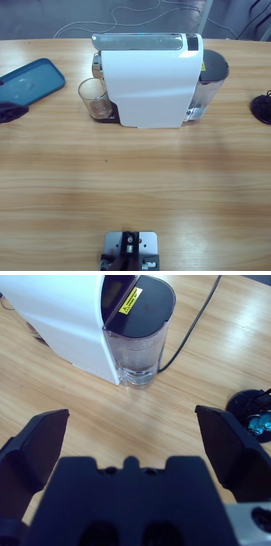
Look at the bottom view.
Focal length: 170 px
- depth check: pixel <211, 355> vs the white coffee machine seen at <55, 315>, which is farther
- That's pixel <211, 355>.
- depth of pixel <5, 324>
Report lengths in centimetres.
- Around 44.8 cm.
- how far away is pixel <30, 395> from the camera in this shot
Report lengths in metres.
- About 0.384 m from the camera.
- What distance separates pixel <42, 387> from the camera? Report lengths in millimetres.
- About 389 mm.
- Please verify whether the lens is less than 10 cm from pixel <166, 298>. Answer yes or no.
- no
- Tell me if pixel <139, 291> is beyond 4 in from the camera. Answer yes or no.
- yes
